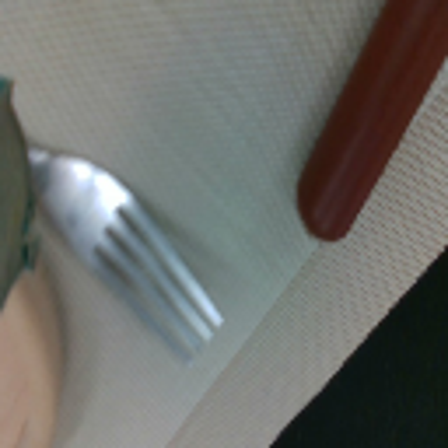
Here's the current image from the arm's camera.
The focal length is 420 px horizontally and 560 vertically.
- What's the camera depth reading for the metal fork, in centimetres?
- 13.4 centimetres
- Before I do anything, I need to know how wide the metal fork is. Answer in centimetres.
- 2.5 centimetres
